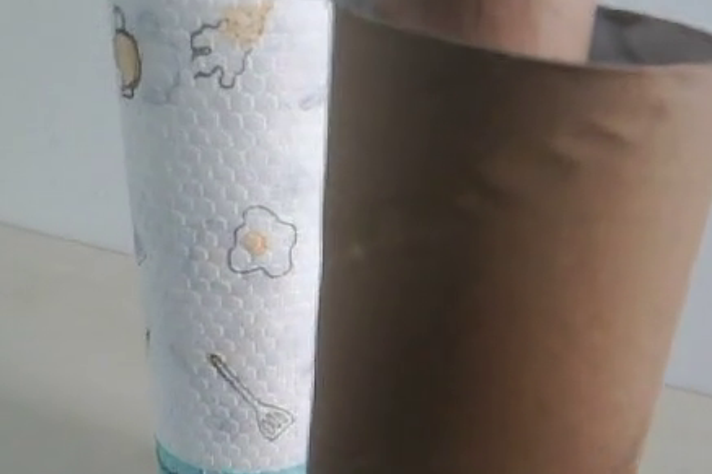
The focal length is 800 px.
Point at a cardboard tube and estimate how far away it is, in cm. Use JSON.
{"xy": [518, 199], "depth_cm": 8.1}
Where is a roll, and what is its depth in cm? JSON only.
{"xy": [222, 52], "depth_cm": 22.8}
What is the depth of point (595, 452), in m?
0.099
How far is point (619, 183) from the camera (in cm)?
8.1
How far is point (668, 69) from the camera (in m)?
0.077
